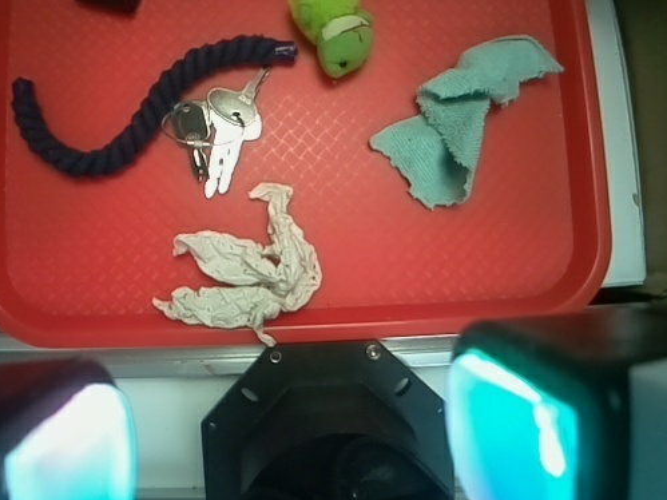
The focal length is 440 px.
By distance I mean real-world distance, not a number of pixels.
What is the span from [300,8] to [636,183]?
0.861 feet

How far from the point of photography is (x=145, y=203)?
26.9 centimetres

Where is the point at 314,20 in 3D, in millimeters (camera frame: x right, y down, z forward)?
(-11, -139, 259)

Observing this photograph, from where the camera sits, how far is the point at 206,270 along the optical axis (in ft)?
0.873

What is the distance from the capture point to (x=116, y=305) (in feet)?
0.877

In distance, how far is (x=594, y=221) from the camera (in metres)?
0.289

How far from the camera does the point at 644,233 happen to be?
316 millimetres

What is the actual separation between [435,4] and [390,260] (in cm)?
17.5

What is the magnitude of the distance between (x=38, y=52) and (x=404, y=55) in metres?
0.245

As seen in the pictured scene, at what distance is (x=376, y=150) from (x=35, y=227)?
0.739 feet

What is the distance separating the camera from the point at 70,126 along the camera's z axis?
0.874 feet

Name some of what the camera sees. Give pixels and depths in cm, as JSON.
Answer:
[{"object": "plush", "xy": [334, 18], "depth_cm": 25.8}]

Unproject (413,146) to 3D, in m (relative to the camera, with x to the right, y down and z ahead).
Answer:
(0.050, -0.065, 0.278)

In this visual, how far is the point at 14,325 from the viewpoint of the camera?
25.0 centimetres

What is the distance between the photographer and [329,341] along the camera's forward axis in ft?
0.858
